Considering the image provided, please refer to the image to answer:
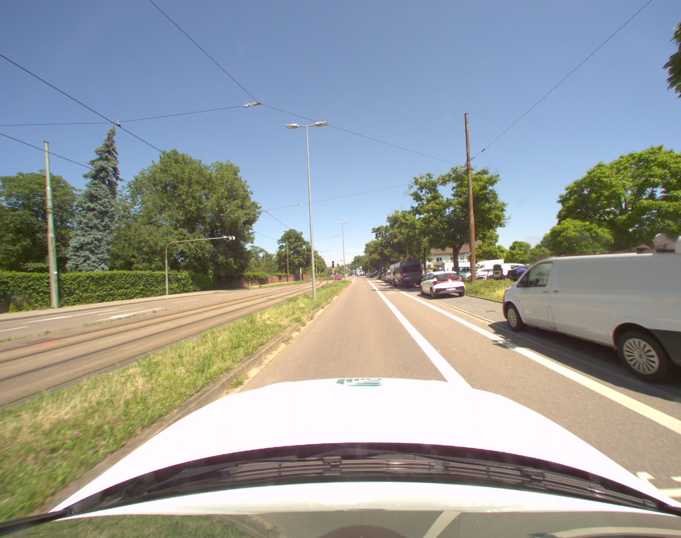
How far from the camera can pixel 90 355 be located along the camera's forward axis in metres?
6.57

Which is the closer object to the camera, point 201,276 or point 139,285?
point 139,285

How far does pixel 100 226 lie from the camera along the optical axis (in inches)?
976

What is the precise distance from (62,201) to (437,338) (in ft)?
116

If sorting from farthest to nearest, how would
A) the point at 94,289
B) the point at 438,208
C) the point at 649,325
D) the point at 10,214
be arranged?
the point at 10,214, the point at 94,289, the point at 438,208, the point at 649,325

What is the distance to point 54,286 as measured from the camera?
19.1 meters

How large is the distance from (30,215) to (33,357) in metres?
27.8

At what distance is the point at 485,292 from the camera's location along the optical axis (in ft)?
45.1

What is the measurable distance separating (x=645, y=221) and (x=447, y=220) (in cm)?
2370

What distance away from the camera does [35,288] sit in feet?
60.4

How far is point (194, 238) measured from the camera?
3444 cm

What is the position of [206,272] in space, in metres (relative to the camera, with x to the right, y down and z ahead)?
(-17.37, 0.44, 37.79)

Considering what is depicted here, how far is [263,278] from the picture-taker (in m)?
57.9

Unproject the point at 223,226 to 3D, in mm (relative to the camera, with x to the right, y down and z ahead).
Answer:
(-14208, -5115, 35376)

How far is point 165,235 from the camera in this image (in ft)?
101

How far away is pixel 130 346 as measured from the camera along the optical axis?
751cm

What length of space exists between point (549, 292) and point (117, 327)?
13919 millimetres

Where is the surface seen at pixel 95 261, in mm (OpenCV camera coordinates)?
(-19818, -559, 24056)

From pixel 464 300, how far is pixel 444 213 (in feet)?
29.7

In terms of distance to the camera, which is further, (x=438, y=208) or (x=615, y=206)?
(x=615, y=206)

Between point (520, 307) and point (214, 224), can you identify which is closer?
point (520, 307)

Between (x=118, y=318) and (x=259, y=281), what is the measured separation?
141ft

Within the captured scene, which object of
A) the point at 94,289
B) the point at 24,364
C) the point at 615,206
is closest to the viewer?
the point at 24,364
